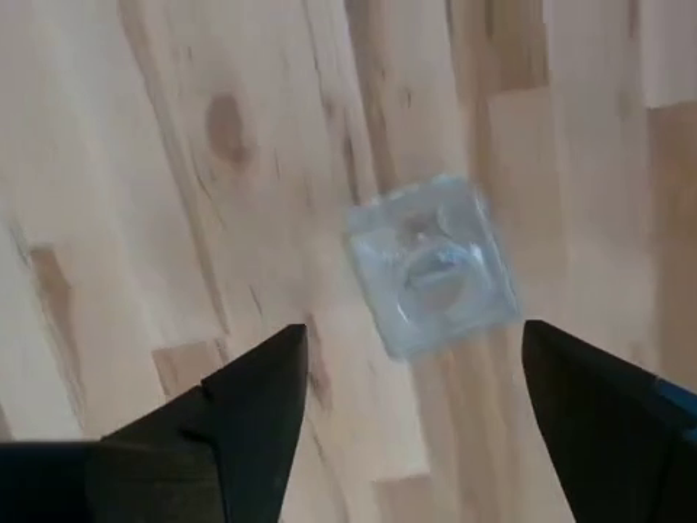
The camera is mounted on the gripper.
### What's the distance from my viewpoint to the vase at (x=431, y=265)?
Maybe 23.6cm.

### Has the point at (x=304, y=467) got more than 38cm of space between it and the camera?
No

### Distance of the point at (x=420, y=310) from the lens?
Roughly 24.1cm.

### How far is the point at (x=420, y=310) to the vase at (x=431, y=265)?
The distance is about 2.4cm.

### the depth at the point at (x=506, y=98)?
21.6cm from the camera.

